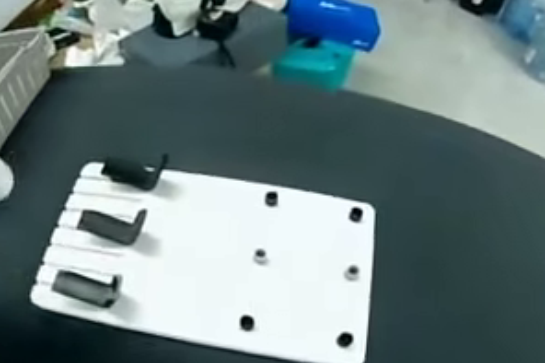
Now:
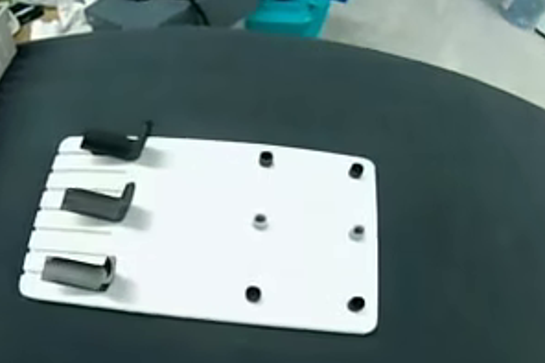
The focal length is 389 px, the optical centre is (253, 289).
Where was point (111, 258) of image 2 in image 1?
[118, 277]
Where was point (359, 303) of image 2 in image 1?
[348, 339]
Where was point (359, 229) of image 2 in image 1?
[354, 269]
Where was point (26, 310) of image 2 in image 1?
[34, 319]
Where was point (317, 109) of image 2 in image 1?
[325, 154]
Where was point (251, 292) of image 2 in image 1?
[245, 321]
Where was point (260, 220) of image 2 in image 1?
[260, 255]
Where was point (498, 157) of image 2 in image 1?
[499, 206]
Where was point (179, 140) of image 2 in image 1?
[192, 175]
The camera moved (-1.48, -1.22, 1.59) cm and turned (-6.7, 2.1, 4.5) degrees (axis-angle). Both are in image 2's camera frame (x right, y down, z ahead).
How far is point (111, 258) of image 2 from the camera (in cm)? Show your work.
Same point in image 1: (118, 277)
Lens distortion: too large to triangulate
Depth by eye ≈ 26.3 cm
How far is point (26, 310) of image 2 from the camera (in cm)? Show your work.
Same point in image 1: (34, 319)
Lens distortion: too large to triangulate
Depth by eye ≈ 29.4 cm
